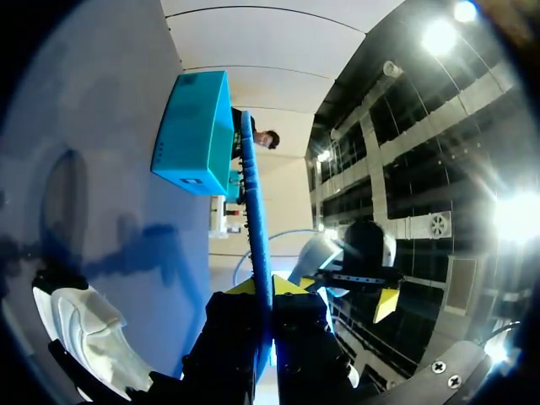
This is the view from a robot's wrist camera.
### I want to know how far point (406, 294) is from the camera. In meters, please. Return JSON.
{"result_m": 2.80}

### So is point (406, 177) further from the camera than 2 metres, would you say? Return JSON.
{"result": true}

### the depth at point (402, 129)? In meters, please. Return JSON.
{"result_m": 2.95}

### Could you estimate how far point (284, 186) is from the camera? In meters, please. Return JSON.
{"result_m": 2.68}

